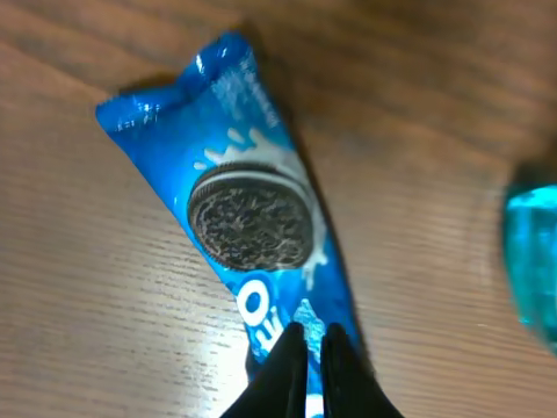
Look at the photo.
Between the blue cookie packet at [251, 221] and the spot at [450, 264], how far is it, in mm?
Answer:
Around 94 millimetres.
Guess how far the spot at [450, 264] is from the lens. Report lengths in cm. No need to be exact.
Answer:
It's about 17 centimetres away.
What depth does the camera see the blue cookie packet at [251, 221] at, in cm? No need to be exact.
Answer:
Somewhere near 15 centimetres.
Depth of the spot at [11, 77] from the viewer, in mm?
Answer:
It's 156 millimetres away.
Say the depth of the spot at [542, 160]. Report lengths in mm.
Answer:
Roughly 157 millimetres from the viewpoint.
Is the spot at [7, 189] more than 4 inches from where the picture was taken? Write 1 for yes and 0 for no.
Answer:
1
